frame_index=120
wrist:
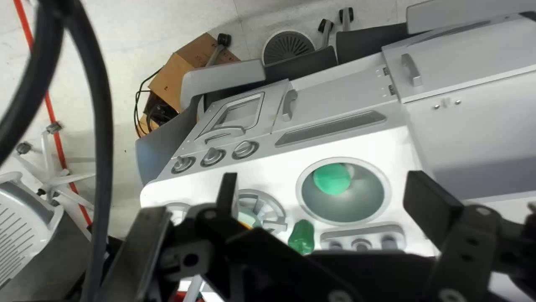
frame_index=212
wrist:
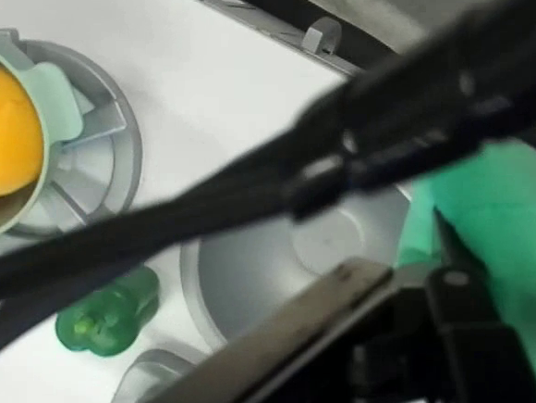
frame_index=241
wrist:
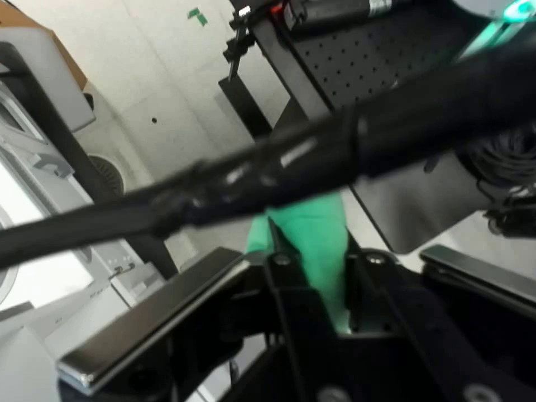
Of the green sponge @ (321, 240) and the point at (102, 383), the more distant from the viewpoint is the green sponge @ (321, 240).
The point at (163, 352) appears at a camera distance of 3 inches.
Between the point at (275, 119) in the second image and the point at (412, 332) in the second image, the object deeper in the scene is the point at (275, 119) in the second image.
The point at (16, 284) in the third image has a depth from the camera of 17 inches.
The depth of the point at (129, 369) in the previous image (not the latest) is 17 inches.
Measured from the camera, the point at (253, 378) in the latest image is 3 inches away.
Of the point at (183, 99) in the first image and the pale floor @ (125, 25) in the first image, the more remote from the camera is the pale floor @ (125, 25) in the first image.
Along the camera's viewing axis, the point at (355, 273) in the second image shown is 5 inches out.
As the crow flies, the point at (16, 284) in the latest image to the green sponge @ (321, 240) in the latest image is 17 inches.
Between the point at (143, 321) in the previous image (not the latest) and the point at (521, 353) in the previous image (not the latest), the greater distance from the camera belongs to the point at (143, 321) in the previous image (not the latest).
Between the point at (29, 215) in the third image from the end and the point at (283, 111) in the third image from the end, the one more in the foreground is the point at (283, 111) in the third image from the end.
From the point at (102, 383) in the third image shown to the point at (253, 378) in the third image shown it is 1 inch.
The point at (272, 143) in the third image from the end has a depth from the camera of 23 inches.
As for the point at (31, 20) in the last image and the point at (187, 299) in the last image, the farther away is the point at (31, 20) in the last image.
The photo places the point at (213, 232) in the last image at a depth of 54 inches.
